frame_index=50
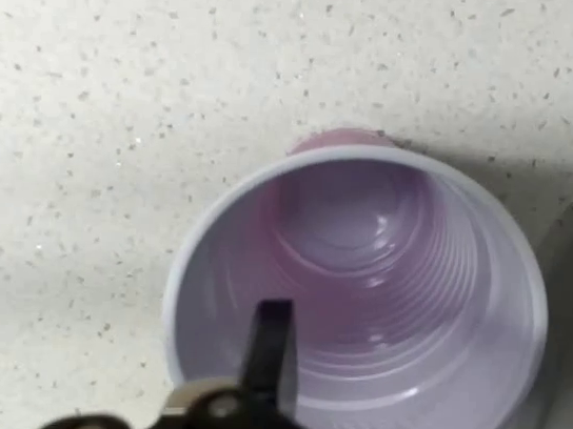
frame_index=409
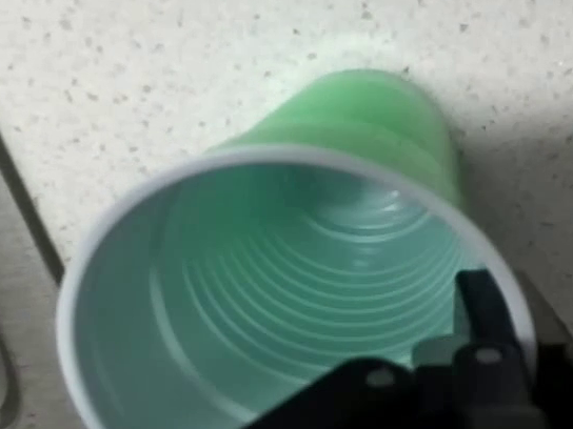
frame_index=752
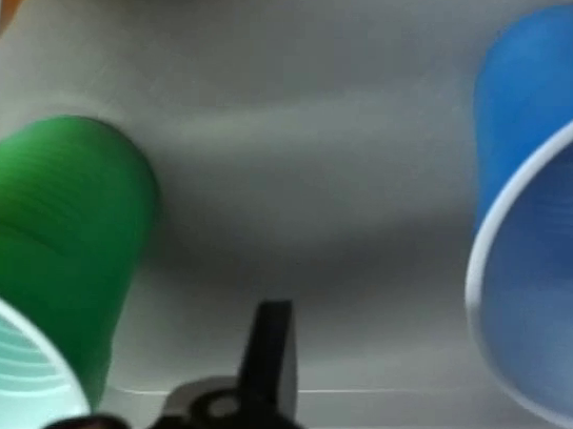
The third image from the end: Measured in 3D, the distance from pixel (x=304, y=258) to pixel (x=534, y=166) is 0.095 metres.
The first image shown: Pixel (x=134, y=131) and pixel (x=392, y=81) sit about 0.098 metres from each other.
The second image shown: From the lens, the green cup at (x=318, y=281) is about 0.229 metres away.
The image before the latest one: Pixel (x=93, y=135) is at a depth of 0.265 metres.
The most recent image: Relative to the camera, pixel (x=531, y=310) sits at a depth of 0.197 metres.
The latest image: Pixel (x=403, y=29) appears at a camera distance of 0.255 metres.
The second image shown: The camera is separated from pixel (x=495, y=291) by 0.147 metres.
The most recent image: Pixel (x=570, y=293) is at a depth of 0.211 metres.
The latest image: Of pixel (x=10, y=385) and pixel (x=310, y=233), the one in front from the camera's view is pixel (x=10, y=385).
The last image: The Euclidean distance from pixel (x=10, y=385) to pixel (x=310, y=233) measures 0.117 metres.
